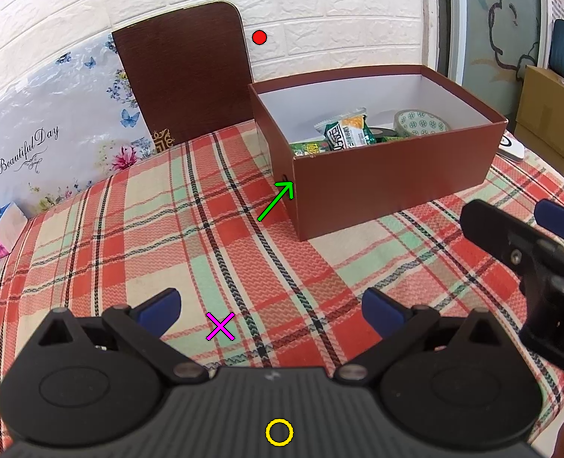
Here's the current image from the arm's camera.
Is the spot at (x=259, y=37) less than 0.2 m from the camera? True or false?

False

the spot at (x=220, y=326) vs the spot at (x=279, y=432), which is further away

The spot at (x=220, y=326)

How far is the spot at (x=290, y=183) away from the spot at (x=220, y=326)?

~0.143 m

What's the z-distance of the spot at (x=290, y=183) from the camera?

~0.250 m

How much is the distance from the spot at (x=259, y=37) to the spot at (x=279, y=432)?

~0.548 m

